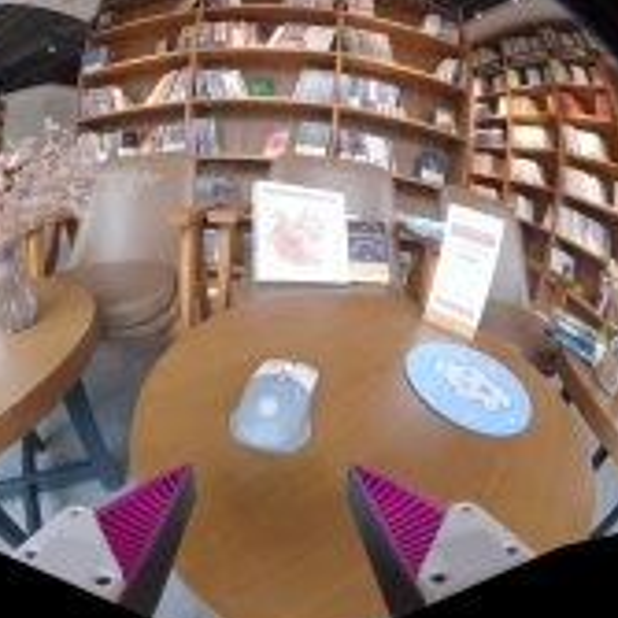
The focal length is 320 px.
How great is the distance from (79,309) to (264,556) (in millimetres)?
474

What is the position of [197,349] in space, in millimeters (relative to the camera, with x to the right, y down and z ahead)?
(-138, 49, 385)

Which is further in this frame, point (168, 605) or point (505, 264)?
point (505, 264)

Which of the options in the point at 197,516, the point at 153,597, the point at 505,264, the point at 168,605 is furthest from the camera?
the point at 505,264

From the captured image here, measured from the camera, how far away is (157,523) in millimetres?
86

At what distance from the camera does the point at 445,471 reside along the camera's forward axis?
25.5 cm

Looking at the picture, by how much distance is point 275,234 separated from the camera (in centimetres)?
89.2

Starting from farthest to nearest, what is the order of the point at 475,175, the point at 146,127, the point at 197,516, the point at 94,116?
the point at 475,175
the point at 146,127
the point at 94,116
the point at 197,516

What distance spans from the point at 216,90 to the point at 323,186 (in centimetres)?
117.3

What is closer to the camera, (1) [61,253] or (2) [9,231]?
(2) [9,231]

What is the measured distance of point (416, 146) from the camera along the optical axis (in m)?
1.971

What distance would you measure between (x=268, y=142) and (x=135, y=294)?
157.2 centimetres

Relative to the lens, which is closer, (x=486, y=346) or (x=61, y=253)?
(x=486, y=346)

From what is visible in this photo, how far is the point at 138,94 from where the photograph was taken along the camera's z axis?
63.55 inches

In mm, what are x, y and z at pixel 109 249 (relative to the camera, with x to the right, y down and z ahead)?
(-703, -234, 990)

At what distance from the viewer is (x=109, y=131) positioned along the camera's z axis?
169.6 centimetres

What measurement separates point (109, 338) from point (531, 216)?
3235 millimetres

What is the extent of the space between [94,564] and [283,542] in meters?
0.163

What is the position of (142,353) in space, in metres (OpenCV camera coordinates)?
(-0.706, 0.177, 1.244)

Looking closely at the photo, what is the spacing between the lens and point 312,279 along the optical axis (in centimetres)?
92.8

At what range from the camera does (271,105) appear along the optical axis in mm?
1702

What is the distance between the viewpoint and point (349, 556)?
173 millimetres

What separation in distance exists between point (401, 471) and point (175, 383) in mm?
246
